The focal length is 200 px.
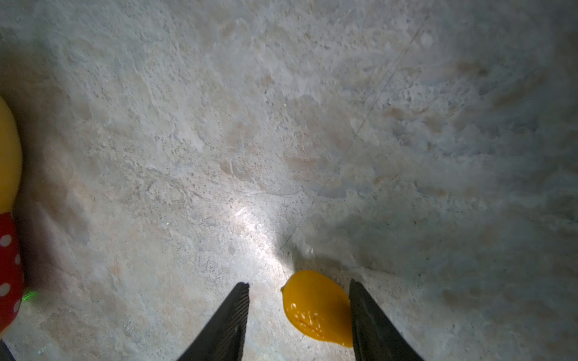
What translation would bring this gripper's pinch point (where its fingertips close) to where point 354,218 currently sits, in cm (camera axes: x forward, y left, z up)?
(1.0, -3.1, 3.1)

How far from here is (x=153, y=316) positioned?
0.141 meters

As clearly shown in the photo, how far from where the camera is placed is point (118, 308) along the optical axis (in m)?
0.147

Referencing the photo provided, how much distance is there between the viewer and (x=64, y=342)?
0.538ft

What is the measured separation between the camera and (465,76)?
8.8 cm

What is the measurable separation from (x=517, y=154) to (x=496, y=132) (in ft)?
0.040

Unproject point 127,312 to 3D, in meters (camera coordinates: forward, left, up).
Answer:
(0.146, 0.123, -0.091)

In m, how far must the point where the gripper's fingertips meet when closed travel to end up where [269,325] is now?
0.046

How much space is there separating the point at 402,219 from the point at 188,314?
0.473ft

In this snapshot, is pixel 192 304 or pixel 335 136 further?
pixel 192 304

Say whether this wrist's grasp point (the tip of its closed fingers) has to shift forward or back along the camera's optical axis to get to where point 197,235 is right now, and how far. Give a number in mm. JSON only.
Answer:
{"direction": "forward", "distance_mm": 32}

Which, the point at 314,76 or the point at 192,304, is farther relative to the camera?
the point at 192,304

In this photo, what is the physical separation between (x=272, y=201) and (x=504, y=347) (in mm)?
129

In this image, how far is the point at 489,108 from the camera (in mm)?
87

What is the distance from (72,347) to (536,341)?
0.997 feet

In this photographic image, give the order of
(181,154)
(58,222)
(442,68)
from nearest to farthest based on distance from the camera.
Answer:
(442,68) < (181,154) < (58,222)

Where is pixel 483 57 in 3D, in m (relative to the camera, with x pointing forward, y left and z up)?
(0.086, -0.079, 0.048)

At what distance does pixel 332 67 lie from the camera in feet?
0.325

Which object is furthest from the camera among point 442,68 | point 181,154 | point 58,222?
point 58,222

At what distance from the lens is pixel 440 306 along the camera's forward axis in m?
0.100

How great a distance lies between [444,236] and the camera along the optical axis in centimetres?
9.7

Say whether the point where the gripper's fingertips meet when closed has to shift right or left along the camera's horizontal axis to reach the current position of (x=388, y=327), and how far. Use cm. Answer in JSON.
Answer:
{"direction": "right", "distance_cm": 3.4}

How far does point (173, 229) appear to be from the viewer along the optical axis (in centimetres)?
13.0

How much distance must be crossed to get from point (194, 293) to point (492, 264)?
0.538 feet

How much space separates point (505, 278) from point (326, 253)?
0.082 m

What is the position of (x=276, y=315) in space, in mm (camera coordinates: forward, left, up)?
(120, 12, -77)
